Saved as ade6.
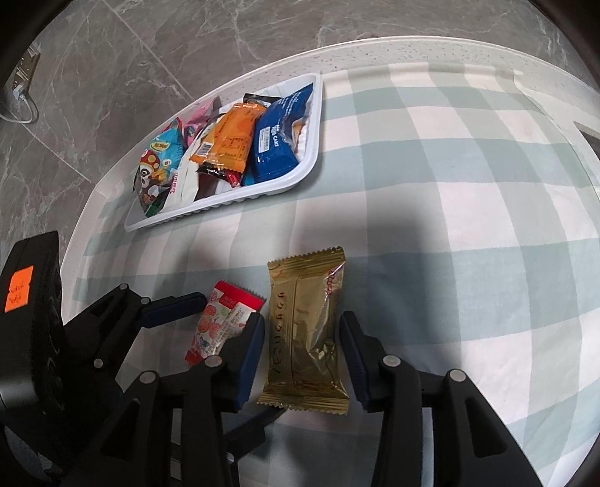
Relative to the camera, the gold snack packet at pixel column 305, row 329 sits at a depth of 11.0 centimeters.
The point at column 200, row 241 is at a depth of 20.2 centimeters.
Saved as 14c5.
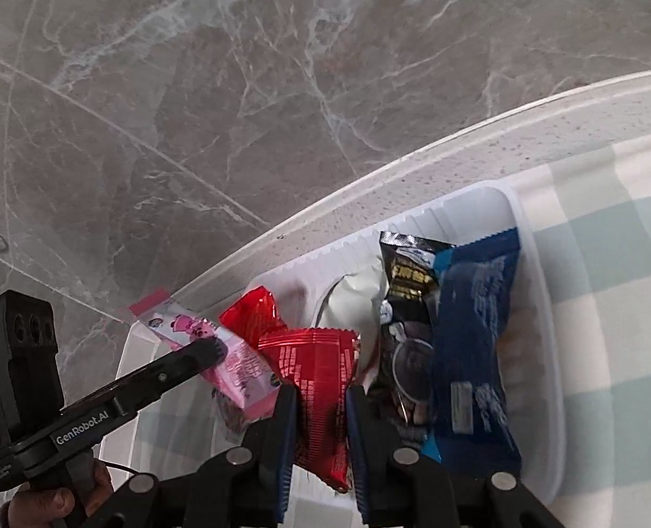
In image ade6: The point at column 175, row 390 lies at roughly 6.6 centimeters from the camera.
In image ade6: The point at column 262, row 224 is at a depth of 17.9 centimeters.
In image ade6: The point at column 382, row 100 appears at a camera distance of 19.3 centimeters.
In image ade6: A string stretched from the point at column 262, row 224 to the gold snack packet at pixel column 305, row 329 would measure 9.9 centimeters.
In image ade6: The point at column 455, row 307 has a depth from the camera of 10.5 centimeters.
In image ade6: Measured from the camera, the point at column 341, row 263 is 12.4 centimeters away.
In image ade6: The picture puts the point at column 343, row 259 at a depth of 12.4 centimeters.
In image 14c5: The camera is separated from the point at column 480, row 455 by 12.0 centimeters.
